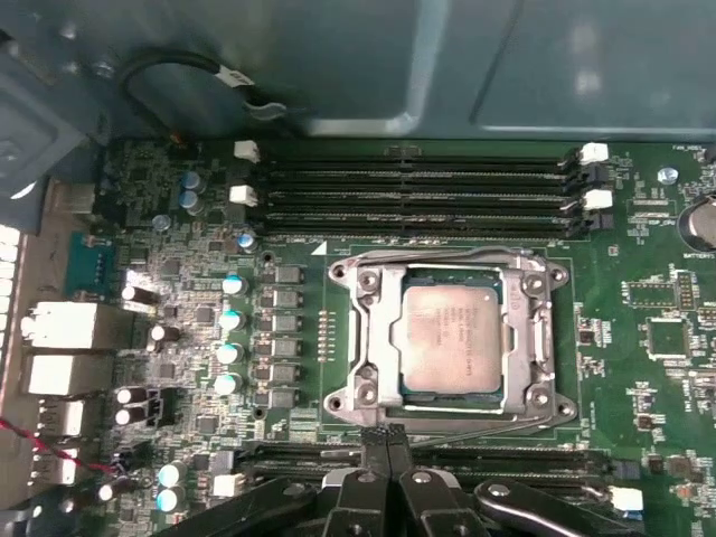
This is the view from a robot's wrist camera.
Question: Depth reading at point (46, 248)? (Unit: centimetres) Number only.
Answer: 17.4

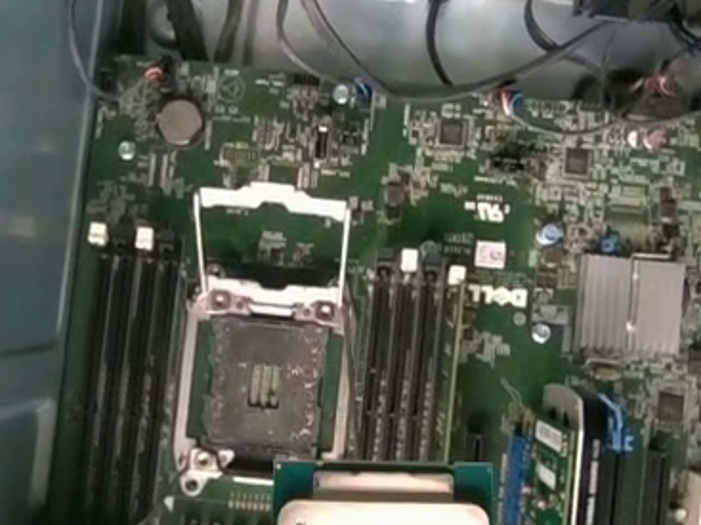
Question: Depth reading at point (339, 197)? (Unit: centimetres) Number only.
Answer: 34.4

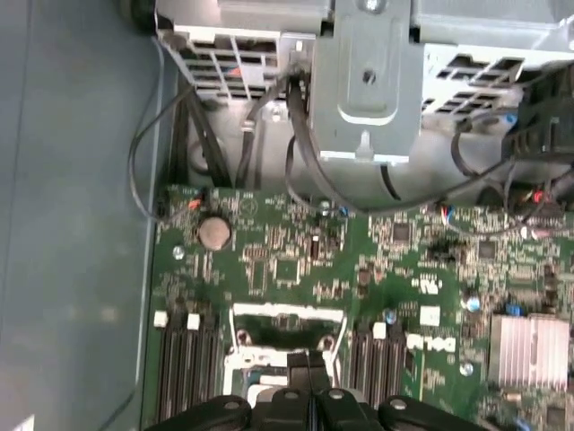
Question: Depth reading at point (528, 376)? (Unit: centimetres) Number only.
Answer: 22.5

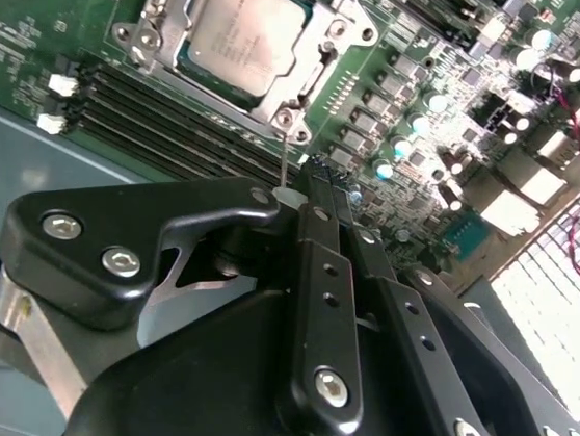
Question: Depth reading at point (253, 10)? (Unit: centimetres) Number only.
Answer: 17.1

